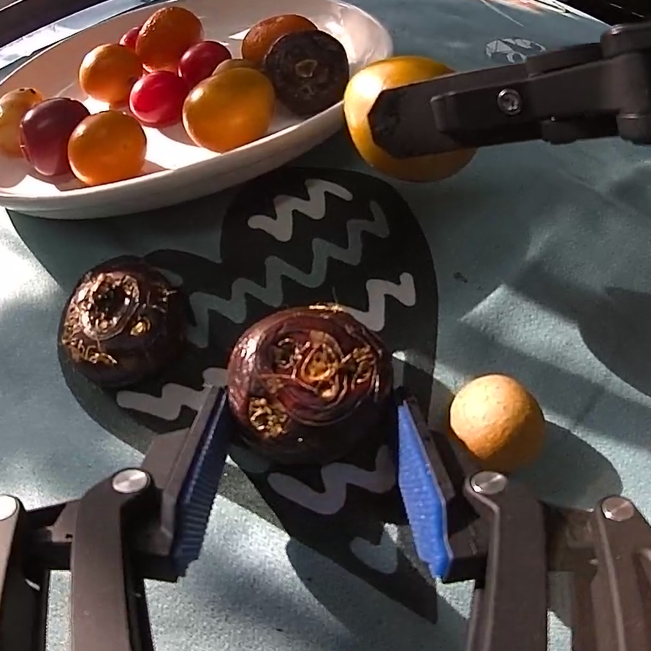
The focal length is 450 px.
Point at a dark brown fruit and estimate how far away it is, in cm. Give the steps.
Location: (309, 374)
Edge pixels: (228, 384), (391, 384)
Size in pixels = 391 - 228 = 163 px
True size ≈ 4.3 cm
Distance from the camera = focal length · true size / size in pixels = 450 · 4.3 / 163 = 11.9 cm
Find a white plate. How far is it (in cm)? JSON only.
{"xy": [180, 169], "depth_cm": 14.5}
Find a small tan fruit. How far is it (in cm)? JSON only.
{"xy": [496, 417], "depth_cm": 10.4}
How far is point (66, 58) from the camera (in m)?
0.269
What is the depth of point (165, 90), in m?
0.208
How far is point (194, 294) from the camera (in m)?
0.156
